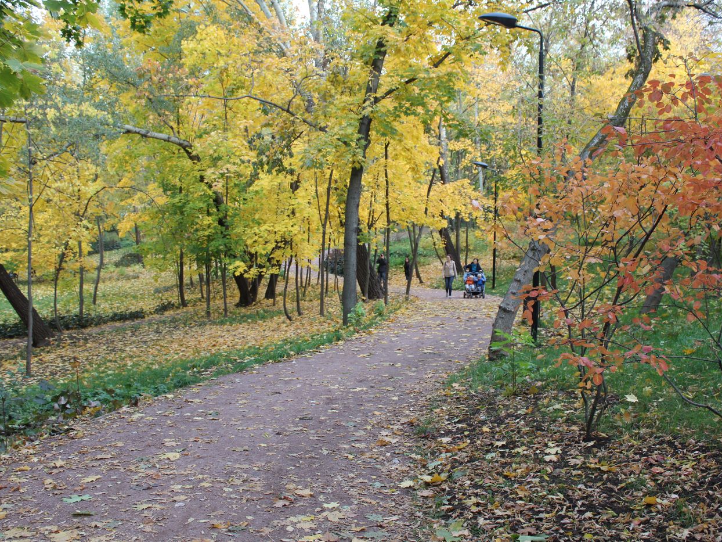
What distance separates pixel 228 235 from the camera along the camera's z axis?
1855cm

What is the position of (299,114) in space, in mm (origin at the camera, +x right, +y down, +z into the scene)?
(-1496, -3781, 13018)

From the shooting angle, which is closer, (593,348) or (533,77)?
(593,348)

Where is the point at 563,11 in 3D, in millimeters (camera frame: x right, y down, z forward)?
(3319, -4247, 8791)

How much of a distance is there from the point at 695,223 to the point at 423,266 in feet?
105

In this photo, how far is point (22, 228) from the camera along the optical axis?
50.7 feet

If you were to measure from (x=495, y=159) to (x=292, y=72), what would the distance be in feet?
31.7

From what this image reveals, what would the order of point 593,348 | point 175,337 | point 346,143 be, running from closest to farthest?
point 593,348, point 346,143, point 175,337

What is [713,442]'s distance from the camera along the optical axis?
3971 mm

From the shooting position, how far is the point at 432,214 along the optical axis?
20.6m

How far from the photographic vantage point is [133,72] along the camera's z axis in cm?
1623

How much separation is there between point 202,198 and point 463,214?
33.7 feet

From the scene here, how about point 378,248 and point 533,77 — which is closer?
point 533,77

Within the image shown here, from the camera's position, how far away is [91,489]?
463cm

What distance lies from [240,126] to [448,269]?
991 cm

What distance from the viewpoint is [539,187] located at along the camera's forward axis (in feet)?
15.3

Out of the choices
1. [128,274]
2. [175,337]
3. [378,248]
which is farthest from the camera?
[128,274]

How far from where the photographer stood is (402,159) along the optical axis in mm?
16414

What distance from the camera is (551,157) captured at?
257 inches

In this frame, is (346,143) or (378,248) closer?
(346,143)

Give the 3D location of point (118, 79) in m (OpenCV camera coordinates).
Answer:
(-7.18, -5.66, 15.96)

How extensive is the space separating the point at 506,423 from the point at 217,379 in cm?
513

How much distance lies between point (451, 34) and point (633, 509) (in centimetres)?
1052
